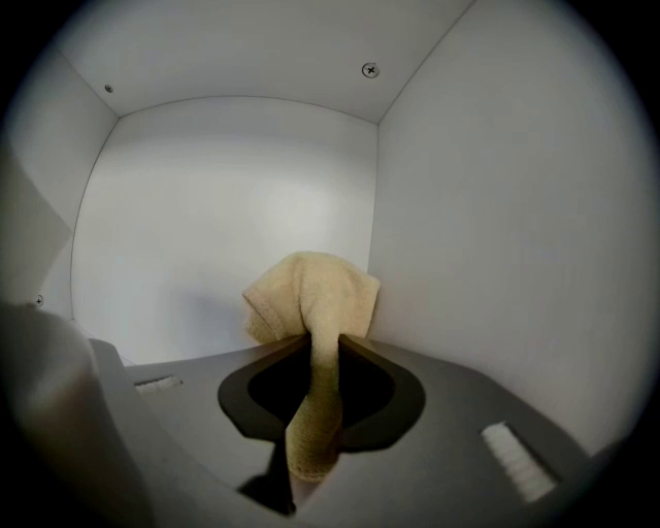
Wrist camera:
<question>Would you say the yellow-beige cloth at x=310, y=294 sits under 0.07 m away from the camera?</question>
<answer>No.</answer>
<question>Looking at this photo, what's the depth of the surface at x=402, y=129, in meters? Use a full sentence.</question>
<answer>The surface at x=402, y=129 lies at roughly 0.098 m from the camera.</answer>
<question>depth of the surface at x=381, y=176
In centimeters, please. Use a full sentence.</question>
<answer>The surface at x=381, y=176 lies at roughly 12.8 cm from the camera.</answer>
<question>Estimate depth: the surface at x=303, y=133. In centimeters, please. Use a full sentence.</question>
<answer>The depth of the surface at x=303, y=133 is 12.1 cm.</answer>
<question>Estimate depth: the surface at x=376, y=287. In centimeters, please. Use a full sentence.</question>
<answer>The distance between the lens and the surface at x=376, y=287 is 11.8 cm.</answer>
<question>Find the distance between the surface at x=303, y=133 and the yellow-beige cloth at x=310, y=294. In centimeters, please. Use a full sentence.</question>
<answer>The Euclidean distance from the surface at x=303, y=133 to the yellow-beige cloth at x=310, y=294 measures 14.4 cm.</answer>
